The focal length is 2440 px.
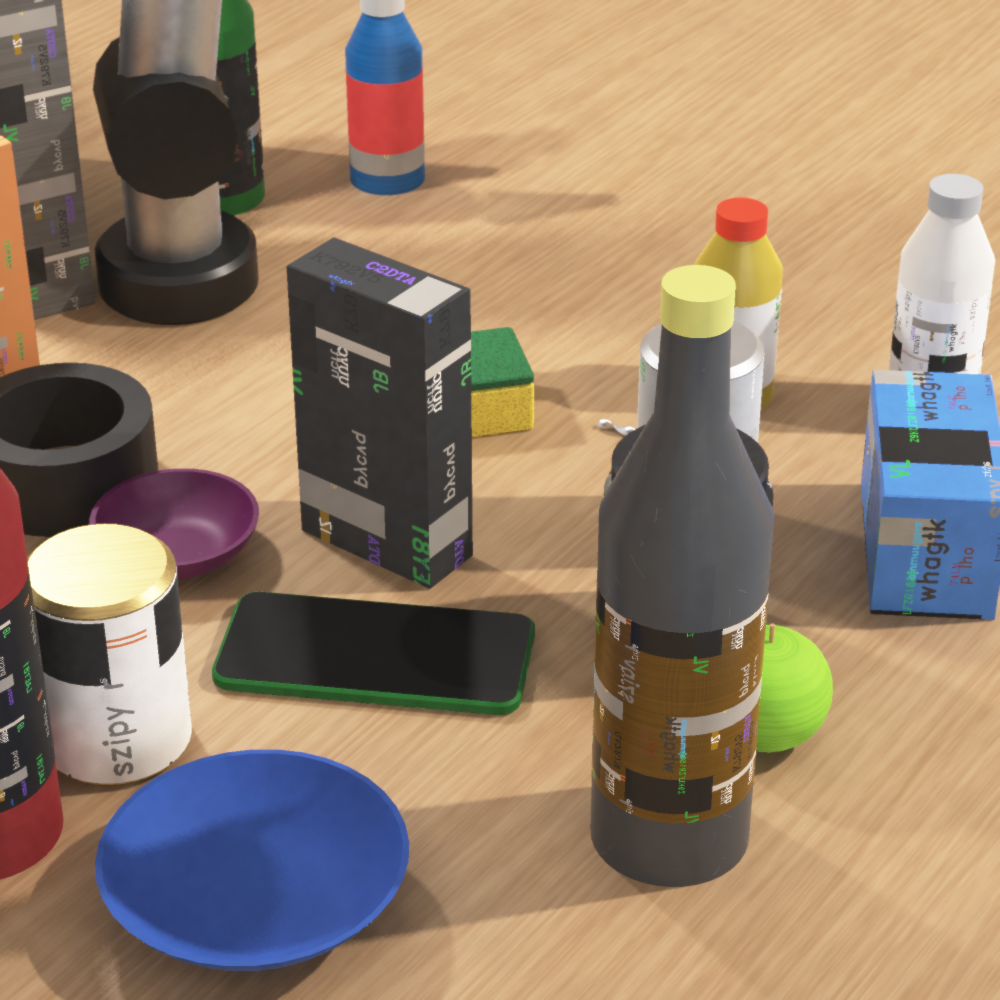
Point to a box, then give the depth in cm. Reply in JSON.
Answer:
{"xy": [383, 409], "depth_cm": 127.6}

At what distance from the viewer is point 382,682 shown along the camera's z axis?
1.246 m

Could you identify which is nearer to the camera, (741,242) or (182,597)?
(182,597)

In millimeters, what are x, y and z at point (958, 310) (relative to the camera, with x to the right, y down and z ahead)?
(263, -109, 1399)

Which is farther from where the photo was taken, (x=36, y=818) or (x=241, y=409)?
(x=241, y=409)

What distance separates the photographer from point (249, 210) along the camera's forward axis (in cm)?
167.6

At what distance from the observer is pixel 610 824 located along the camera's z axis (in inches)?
44.60

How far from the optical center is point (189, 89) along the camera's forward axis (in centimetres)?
146.8

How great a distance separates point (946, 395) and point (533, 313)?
0.323 m

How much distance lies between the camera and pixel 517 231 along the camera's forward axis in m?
1.652

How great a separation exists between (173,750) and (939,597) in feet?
1.349

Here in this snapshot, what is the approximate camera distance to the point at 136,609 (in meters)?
1.136

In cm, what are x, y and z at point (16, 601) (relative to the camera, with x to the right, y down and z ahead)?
(-21.2, 4.5, 107.2)

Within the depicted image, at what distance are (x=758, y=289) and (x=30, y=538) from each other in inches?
17.32

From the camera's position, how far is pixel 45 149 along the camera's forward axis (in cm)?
149.8

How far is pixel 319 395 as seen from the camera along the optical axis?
4.273 feet

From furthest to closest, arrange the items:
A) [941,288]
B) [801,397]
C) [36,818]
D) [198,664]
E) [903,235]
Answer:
[903,235], [801,397], [941,288], [198,664], [36,818]

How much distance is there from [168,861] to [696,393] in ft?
1.129
